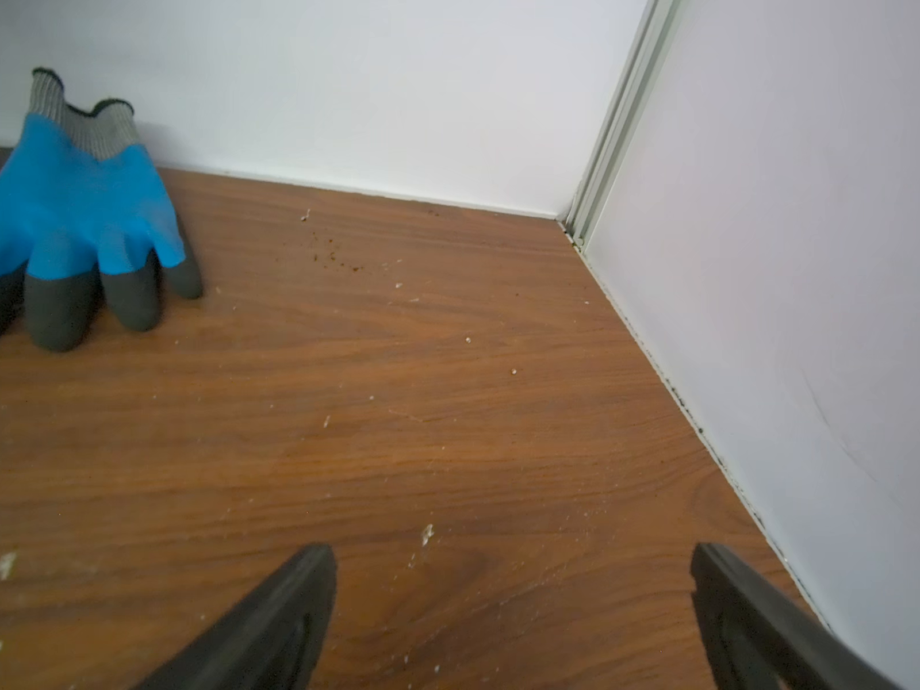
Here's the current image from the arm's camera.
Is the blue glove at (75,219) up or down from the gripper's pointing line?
up
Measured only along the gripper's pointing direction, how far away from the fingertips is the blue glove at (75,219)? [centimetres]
roughly 20.7 cm
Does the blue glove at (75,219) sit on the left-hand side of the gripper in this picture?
yes
